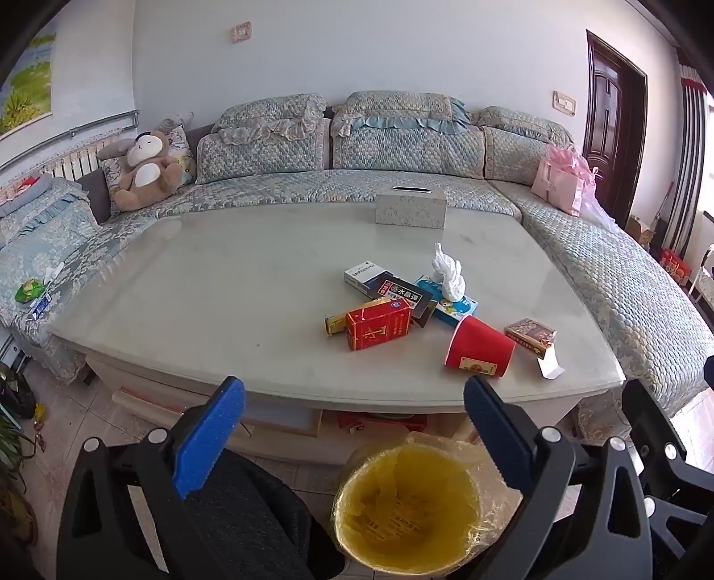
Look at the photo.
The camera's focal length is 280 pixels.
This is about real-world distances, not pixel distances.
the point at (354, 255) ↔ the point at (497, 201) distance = 36.4 inches
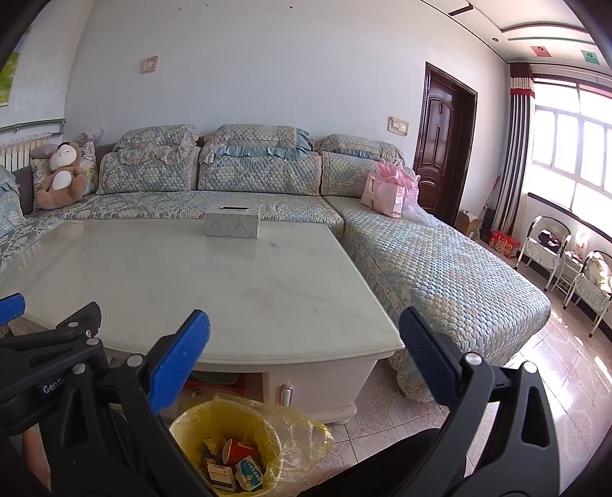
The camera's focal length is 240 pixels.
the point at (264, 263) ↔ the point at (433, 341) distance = 24.0 inches
